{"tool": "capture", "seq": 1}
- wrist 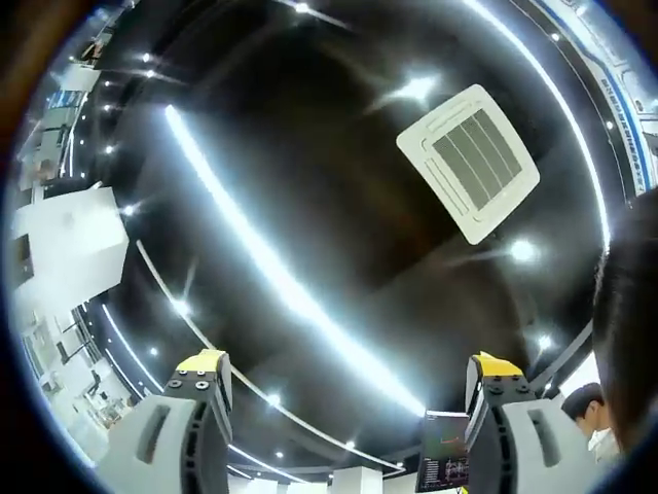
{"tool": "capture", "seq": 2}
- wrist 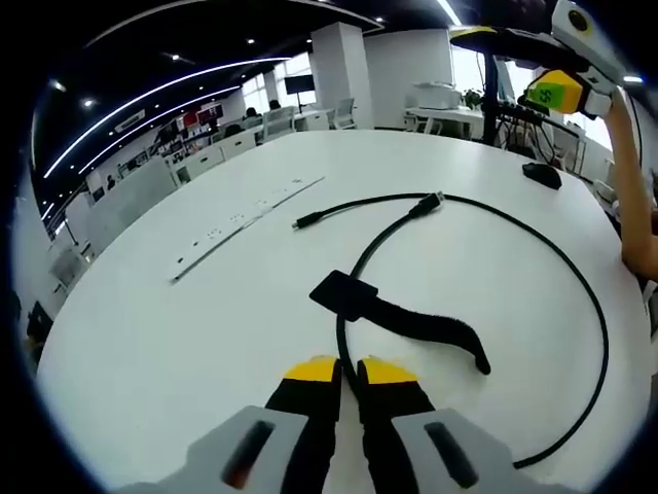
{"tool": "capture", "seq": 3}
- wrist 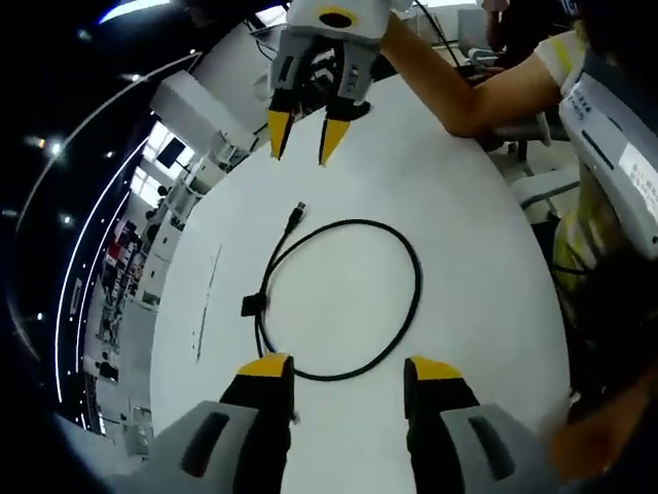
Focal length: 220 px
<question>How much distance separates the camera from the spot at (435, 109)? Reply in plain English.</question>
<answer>It's about 0.8 feet away.</answer>
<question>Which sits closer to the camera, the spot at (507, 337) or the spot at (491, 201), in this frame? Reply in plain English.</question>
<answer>The spot at (507, 337) is closer to the camera.</answer>
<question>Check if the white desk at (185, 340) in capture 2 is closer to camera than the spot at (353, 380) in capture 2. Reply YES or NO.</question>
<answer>NO</answer>
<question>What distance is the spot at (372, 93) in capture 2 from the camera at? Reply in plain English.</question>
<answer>Roughly 11.9 feet.</answer>
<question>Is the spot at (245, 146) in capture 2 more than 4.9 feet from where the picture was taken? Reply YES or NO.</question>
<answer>YES</answer>
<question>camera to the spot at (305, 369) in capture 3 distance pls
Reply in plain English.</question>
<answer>0.7 feet or so.</answer>
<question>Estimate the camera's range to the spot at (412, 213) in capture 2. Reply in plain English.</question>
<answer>Roughly 0.8 feet.</answer>
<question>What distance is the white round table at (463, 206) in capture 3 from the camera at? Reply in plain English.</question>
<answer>Looks like 0.7 feet.</answer>
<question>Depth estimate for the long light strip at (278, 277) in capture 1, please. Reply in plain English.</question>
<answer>5.3 feet.</answer>
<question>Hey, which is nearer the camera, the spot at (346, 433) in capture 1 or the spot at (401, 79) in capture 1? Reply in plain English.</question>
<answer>The nearer one is the spot at (401, 79) in capture 1.</answer>
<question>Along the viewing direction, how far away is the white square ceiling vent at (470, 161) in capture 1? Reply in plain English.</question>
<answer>Its depth is about 4.0 feet.</answer>
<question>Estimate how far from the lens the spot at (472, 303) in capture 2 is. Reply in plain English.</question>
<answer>Approximately 0.5 feet.</answer>
